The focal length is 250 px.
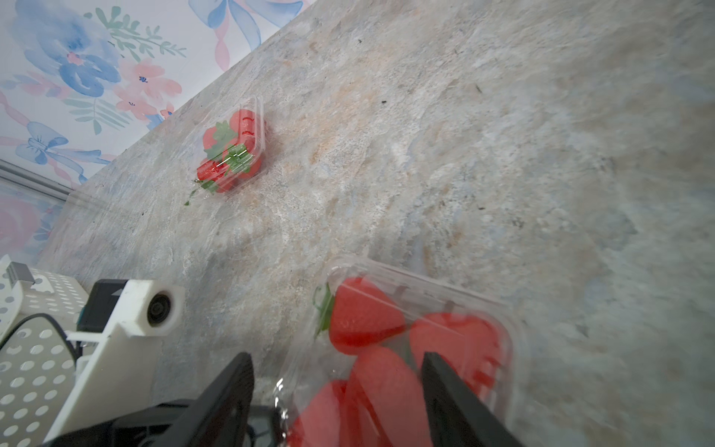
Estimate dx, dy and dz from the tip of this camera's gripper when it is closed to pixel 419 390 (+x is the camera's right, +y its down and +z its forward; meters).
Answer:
(0.034, 0.018, 0.016)

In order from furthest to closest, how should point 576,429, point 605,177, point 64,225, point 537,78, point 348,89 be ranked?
point 64,225
point 348,89
point 537,78
point 605,177
point 576,429

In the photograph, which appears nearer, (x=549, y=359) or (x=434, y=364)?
(x=434, y=364)

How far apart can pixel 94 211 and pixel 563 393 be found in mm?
719

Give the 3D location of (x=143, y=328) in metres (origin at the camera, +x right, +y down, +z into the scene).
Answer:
(-0.117, 0.058, 0.148)

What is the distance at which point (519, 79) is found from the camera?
0.18 m

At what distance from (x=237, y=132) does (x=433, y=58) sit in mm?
202

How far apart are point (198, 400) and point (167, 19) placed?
1.842 ft

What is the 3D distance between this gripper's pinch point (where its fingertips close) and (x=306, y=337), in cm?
9.3

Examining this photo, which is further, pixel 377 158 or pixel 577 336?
pixel 377 158

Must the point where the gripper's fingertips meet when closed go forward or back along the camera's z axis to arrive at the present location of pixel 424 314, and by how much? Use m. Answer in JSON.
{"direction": "forward", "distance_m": 0.055}

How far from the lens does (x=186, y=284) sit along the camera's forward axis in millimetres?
270

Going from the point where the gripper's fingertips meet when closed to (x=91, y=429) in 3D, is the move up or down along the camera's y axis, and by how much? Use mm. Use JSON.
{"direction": "down", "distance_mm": 40}

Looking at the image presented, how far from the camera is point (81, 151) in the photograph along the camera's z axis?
0.59 meters

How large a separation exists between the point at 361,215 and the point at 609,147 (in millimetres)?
150

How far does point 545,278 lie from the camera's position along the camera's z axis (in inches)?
5.12

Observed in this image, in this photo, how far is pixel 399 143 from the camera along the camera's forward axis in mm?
208

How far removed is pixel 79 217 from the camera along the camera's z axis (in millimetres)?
536

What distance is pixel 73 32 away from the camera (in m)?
0.41

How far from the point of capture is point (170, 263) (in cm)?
30.0

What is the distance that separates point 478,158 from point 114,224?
1.785 ft

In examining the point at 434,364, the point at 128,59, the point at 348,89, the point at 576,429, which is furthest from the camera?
the point at 128,59

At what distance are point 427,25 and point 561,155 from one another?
0.18 meters

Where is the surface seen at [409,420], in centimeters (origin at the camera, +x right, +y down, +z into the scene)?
(2.9, 7.9, 10.7)

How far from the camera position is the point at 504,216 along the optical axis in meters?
0.15

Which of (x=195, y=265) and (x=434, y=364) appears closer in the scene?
(x=434, y=364)

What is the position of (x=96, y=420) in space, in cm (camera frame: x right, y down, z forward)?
(-12.2, 9.1, 12.4)
